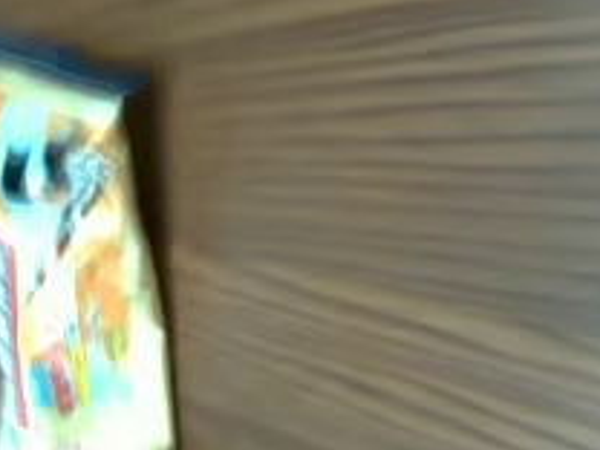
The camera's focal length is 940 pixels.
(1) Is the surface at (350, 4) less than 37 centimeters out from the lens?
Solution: Yes
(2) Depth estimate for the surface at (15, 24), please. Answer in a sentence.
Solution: The camera is separated from the surface at (15, 24) by 40.2 centimeters.
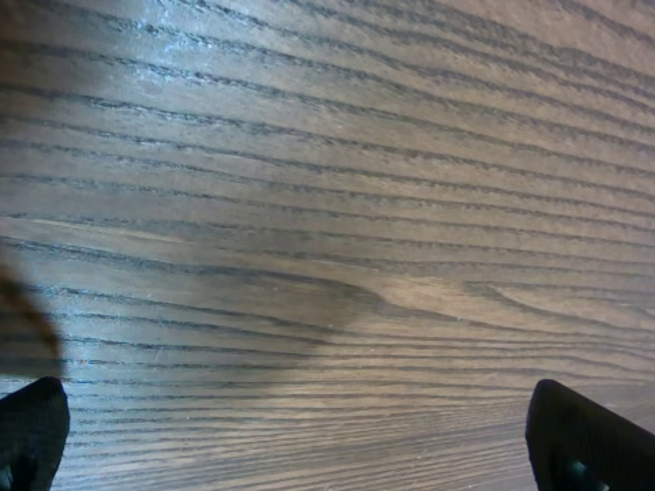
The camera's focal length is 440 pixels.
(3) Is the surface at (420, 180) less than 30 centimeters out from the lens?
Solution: Yes
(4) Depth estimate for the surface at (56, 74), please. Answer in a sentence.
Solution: The camera is separated from the surface at (56, 74) by 7.2 centimeters.
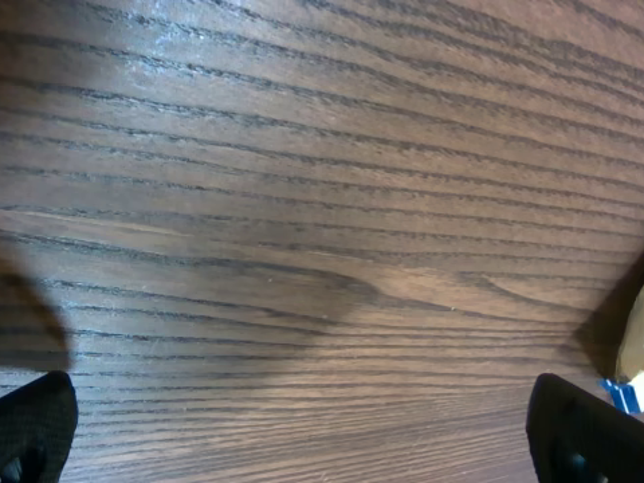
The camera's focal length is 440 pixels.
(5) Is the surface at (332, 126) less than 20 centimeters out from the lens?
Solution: Yes
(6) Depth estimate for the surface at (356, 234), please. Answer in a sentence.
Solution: The camera is separated from the surface at (356, 234) by 12.3 centimeters.
